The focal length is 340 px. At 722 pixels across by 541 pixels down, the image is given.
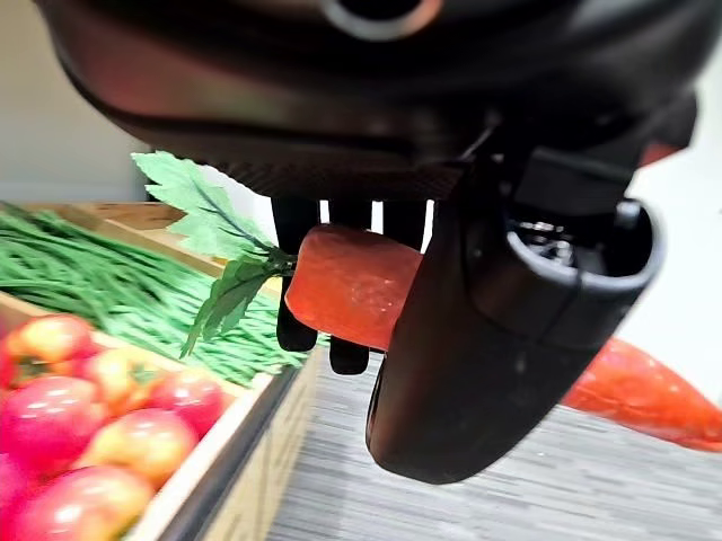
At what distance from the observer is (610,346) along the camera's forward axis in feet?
0.363

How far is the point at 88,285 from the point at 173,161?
1.477ft

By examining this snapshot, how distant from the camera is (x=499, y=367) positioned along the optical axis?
63 mm

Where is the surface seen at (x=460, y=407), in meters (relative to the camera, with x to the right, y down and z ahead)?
(0.017, 0.025, 0.070)

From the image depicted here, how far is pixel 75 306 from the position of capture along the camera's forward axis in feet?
1.386

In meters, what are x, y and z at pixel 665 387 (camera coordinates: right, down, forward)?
(0.089, 0.032, 0.108)

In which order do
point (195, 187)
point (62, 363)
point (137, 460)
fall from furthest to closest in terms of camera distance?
1. point (62, 363)
2. point (137, 460)
3. point (195, 187)

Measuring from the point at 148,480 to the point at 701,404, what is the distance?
31.6cm

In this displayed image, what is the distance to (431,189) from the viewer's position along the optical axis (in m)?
0.077

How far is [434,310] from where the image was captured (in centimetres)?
6.5

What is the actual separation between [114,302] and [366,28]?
540mm

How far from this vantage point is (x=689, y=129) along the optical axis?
6.2 cm

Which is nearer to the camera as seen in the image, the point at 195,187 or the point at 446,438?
the point at 446,438

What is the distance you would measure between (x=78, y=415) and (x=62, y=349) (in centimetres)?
10.1

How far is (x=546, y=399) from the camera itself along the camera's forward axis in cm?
6.5

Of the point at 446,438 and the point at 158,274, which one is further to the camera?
the point at 158,274

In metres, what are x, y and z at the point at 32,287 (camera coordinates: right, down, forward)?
(-0.420, 0.005, 0.412)

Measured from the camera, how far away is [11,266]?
0.419 meters

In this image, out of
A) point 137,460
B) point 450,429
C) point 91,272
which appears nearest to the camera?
point 450,429

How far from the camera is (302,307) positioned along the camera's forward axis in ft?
0.385

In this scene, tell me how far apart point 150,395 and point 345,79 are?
372 mm

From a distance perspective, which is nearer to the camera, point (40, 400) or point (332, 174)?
point (332, 174)
